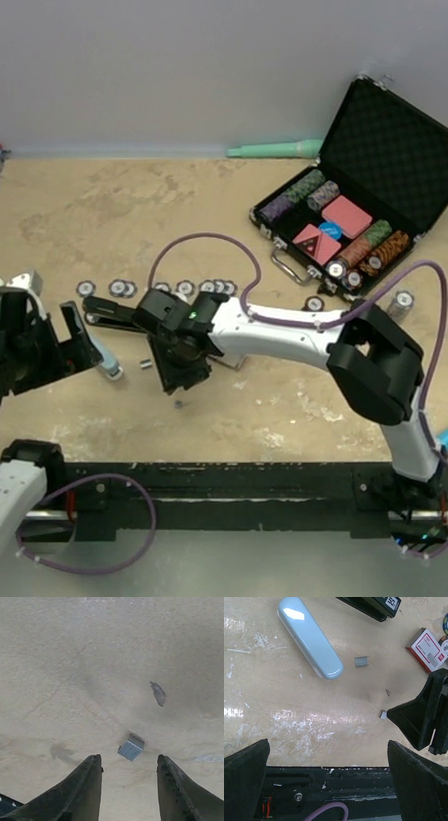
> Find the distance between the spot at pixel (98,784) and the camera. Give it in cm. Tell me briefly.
It's roughly 12.9 cm from the lens.
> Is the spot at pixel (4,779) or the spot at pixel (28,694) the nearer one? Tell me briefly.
The spot at pixel (28,694), I think.
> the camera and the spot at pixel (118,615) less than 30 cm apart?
yep
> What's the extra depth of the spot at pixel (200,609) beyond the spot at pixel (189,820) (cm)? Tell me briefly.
Looks like 5.8 cm.
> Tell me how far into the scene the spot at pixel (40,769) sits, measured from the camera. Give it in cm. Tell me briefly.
Around 21.7 cm.
